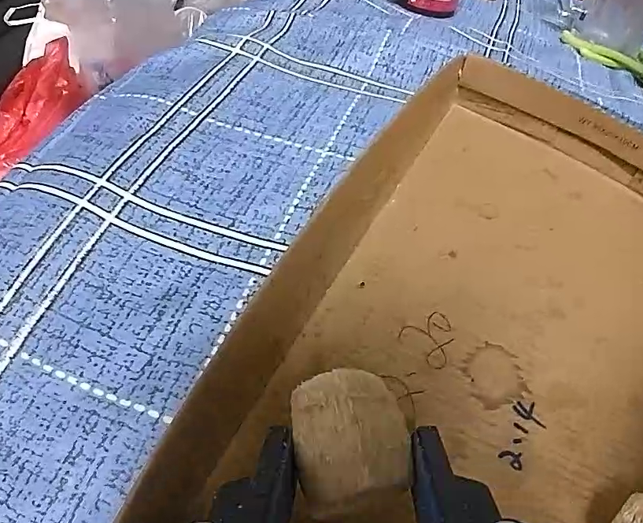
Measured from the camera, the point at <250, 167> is 23 centimeters away.
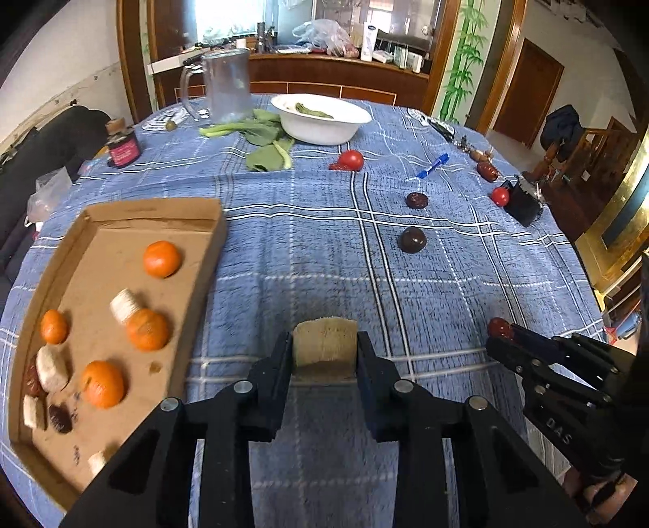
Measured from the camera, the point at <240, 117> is 35 centimeters away.
